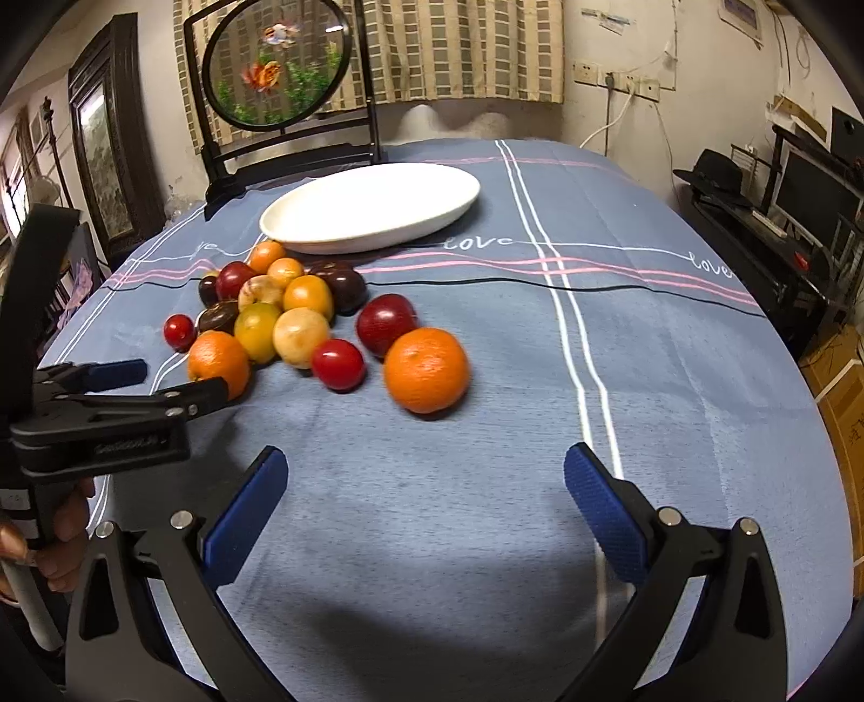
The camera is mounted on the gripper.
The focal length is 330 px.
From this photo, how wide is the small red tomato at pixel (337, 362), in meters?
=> Somewhere near 0.032 meters.
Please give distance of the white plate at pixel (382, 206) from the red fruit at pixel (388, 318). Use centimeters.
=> Somewhere around 25.0 centimeters.
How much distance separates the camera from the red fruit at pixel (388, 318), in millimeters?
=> Roughly 186 millimeters.
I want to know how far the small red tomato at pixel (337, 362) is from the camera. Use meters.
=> The camera is 0.177 meters from the small red tomato at pixel (337, 362).
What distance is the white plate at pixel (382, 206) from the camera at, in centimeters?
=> It's 37.6 centimeters away.
